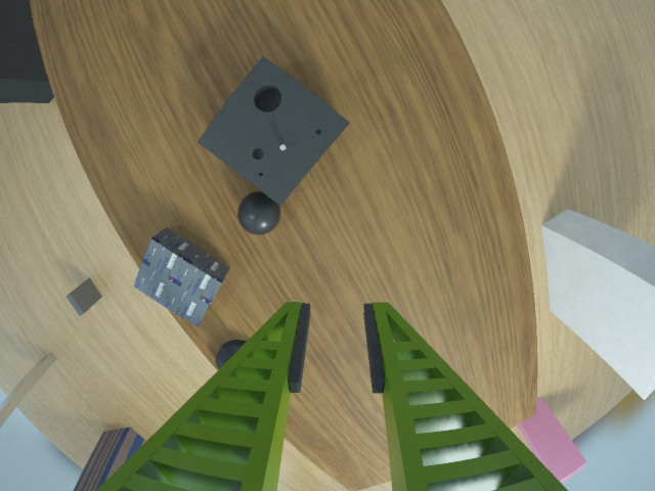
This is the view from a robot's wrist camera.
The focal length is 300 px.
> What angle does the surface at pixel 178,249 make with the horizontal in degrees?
About 89°
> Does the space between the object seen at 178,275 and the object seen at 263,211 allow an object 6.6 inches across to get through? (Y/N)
N
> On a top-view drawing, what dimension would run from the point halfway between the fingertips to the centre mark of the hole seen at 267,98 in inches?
About 4.2 inches
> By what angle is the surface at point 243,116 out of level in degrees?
About 0°
